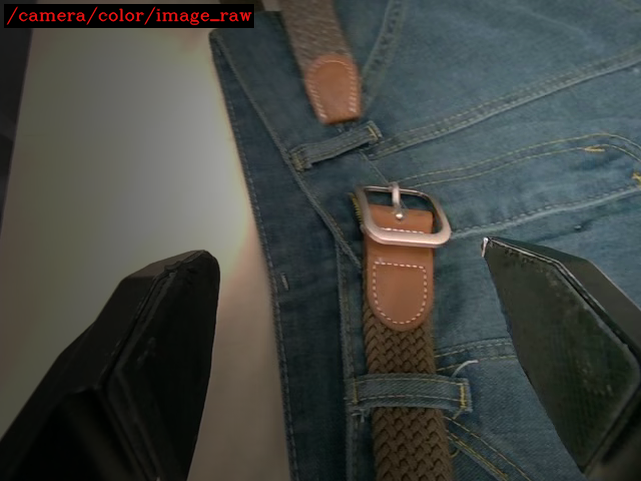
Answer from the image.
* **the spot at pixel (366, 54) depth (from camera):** 0.25 m
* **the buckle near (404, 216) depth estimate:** 0.18 m
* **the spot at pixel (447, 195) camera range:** 0.20 m
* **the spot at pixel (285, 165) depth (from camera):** 0.22 m
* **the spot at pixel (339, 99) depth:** 0.22 m
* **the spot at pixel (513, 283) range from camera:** 0.09 m
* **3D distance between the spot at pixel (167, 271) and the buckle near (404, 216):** 0.13 m
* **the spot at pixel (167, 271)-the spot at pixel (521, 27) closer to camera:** the spot at pixel (167, 271)
